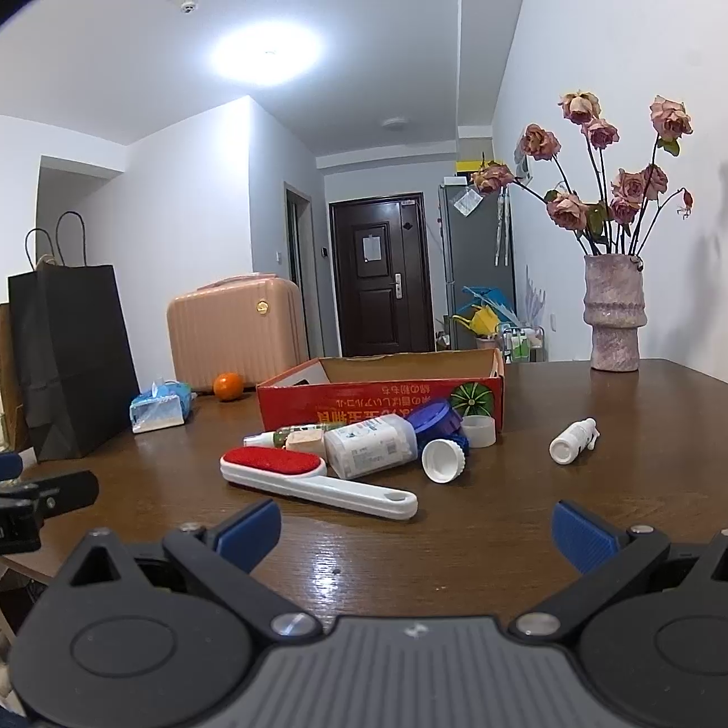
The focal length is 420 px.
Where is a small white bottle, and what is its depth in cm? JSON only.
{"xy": [574, 440], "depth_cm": 39.7}
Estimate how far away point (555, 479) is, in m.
0.38
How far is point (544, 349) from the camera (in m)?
2.35
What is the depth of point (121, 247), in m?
2.81
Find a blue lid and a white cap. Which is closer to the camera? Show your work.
Blue lid: at (434, 417), depth ~ 44.7 cm
White cap: at (442, 460), depth ~ 39.1 cm
Compare the depths: 39.1 < 44.7
Closer to the camera: white cap
